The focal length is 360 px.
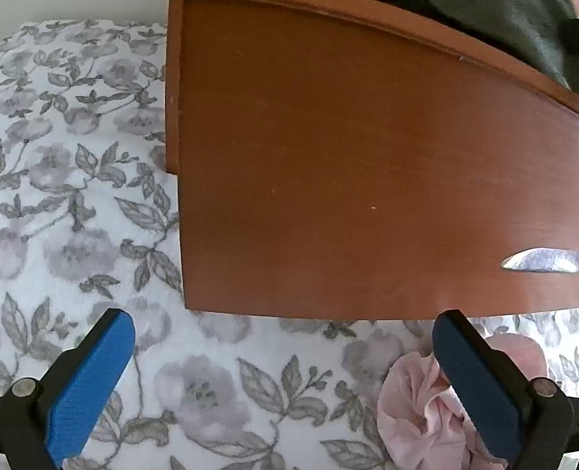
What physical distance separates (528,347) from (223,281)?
0.277 m

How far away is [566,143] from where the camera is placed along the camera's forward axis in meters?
0.078

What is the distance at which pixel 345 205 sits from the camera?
10.1 cm

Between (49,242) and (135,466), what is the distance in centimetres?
21.8

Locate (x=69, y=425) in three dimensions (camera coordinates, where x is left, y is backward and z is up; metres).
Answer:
(0.052, -0.064, -0.047)

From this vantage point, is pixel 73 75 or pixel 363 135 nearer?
pixel 363 135

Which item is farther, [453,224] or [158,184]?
[158,184]

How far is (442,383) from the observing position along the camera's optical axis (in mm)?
264

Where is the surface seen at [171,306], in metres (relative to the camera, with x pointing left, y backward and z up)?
(0.101, -0.289, -0.063)

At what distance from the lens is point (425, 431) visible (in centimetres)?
25.1

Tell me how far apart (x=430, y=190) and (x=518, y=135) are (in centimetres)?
3.1

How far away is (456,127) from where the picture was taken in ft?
0.249

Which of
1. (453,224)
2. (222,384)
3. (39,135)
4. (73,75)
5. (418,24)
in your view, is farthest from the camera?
(73,75)

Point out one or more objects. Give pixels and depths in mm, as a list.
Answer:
- floral bedspread (12, 219): 284 mm
- pink garment (427, 426): 250 mm

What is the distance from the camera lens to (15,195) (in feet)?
0.974

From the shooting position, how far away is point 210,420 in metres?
0.246

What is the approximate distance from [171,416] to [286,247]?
205 millimetres

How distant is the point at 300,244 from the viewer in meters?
0.118
